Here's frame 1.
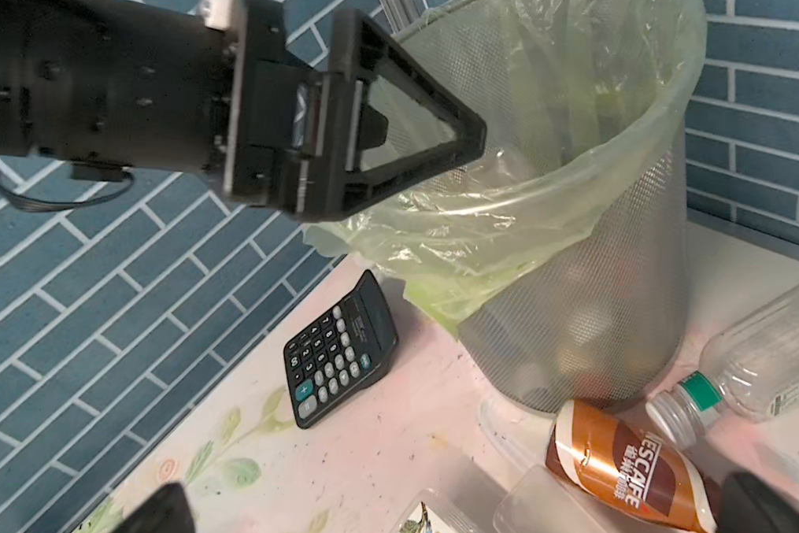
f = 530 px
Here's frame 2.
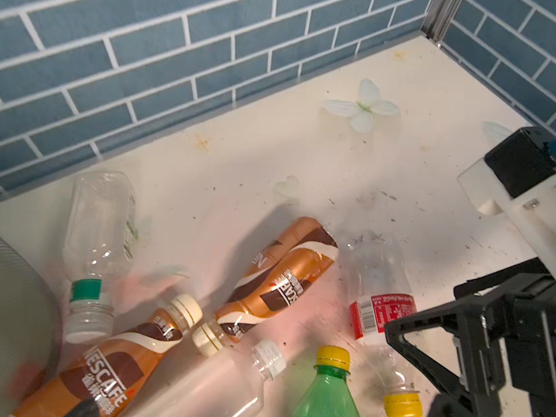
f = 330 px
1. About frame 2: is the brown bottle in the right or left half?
left
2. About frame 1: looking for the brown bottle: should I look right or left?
right
